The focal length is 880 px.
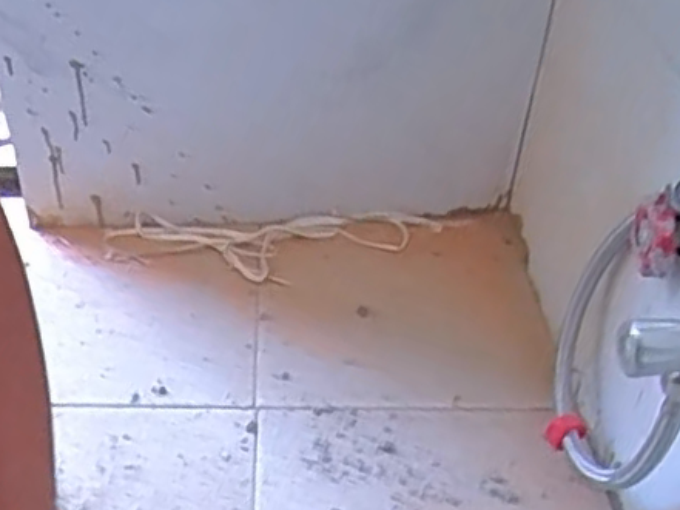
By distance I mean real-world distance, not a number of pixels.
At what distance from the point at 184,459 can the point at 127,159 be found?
343 millimetres

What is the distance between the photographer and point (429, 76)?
0.90 m

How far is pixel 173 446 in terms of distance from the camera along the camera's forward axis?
0.69 m

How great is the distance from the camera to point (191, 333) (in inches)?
31.44

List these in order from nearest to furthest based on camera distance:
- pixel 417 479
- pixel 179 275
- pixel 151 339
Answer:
pixel 417 479
pixel 151 339
pixel 179 275

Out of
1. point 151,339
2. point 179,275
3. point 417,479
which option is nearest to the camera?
point 417,479

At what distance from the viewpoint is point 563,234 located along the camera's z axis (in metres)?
0.95

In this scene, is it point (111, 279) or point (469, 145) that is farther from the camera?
point (469, 145)

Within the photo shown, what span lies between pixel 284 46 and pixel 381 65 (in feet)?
0.34

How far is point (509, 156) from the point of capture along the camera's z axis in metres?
0.94

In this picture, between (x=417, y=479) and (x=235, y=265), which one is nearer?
(x=417, y=479)

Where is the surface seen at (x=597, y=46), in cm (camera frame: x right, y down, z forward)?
(21.4, -17.4, 80.2)

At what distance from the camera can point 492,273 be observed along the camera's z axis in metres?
0.91

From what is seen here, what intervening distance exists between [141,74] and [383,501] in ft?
1.48

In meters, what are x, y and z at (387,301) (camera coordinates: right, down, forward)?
(0.043, 0.045, 0.853)

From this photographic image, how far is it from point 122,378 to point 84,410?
0.05 meters

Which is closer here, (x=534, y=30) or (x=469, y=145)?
(x=534, y=30)

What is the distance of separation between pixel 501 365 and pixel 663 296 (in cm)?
21.7

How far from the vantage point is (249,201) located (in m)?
0.94

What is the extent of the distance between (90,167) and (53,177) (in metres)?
0.04

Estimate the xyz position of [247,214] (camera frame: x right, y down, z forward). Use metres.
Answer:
(-0.099, -0.042, 0.937)

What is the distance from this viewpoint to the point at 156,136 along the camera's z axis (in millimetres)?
879

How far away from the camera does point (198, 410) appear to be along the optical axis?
724 millimetres
